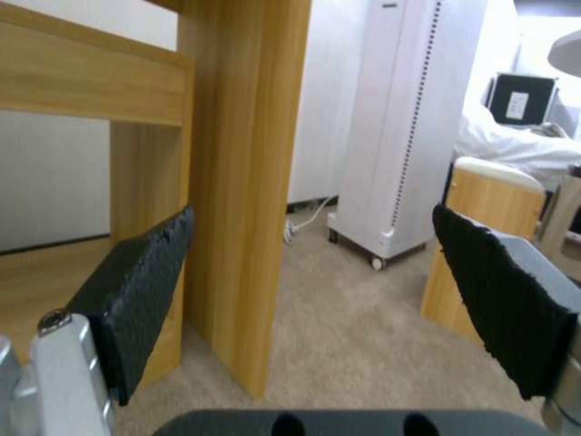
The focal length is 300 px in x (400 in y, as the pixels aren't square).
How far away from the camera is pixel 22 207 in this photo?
0.78 m

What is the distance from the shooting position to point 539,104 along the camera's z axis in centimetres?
409.0

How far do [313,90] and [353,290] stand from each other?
81.9 centimetres

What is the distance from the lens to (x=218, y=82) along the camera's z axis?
595mm

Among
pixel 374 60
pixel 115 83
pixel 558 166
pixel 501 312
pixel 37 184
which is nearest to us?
pixel 501 312

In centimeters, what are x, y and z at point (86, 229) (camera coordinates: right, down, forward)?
(-64.7, 2.9, 90.2)

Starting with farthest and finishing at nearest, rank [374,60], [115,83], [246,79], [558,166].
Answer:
[558,166] → [374,60] → [246,79] → [115,83]

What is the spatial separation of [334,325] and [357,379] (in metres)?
0.17

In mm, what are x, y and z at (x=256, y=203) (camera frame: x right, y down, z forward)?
(-66, -19, 544)

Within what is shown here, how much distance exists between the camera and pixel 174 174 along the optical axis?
0.55m

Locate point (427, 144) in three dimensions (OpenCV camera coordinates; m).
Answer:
(0.556, -0.224, 1.198)

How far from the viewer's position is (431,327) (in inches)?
37.33

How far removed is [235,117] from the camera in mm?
564

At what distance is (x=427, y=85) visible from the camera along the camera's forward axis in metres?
1.07

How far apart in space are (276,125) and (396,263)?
3.328ft

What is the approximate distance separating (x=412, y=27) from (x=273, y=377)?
0.98 meters

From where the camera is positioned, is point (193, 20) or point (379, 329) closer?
point (193, 20)

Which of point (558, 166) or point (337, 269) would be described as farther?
point (558, 166)

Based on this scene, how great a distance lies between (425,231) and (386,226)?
14.80 inches

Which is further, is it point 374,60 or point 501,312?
point 374,60

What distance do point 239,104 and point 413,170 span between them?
2.765ft

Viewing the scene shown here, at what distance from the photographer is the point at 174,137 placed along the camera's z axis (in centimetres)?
53.8

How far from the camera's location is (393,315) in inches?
38.17
